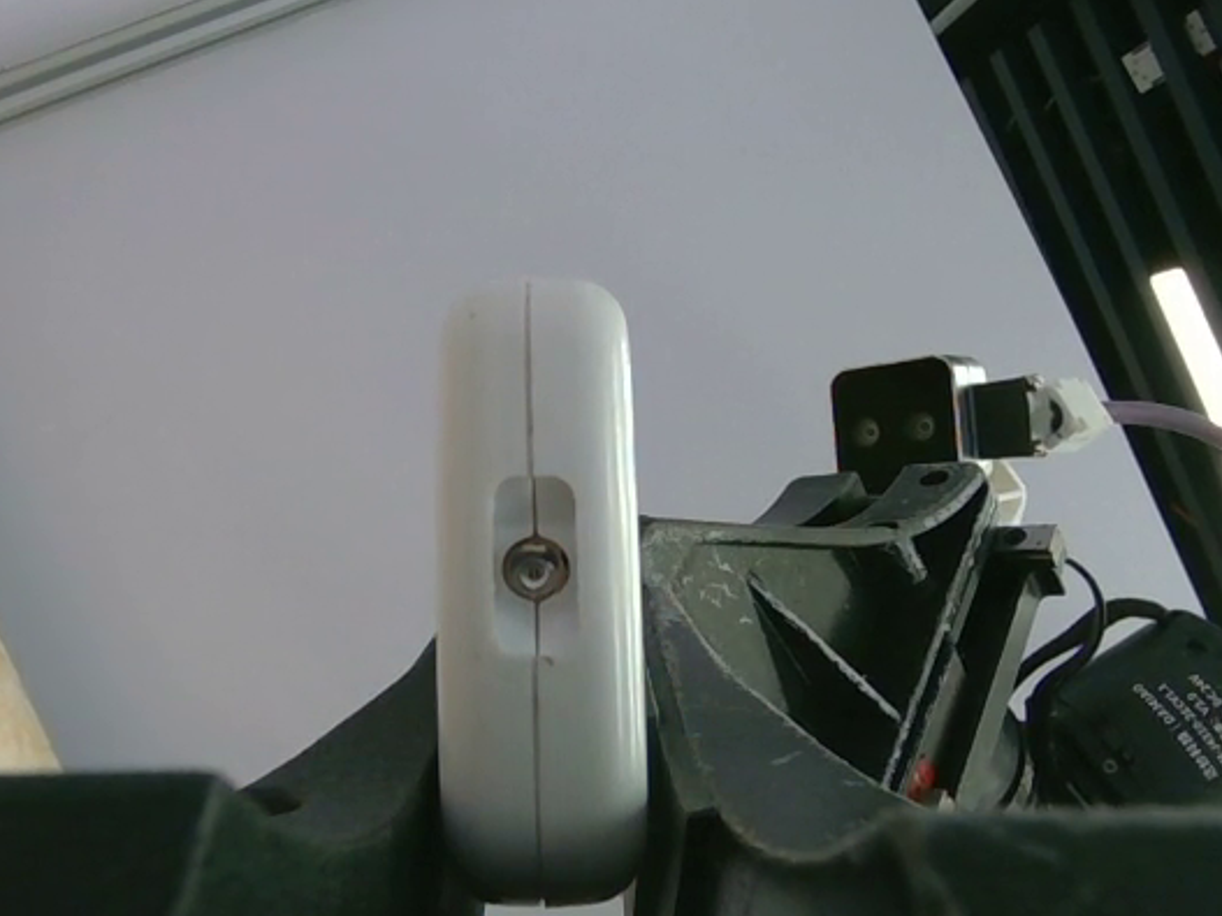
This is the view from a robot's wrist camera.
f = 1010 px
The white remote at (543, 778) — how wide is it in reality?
17 mm

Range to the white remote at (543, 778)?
83 mm

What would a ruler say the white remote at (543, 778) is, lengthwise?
54 mm

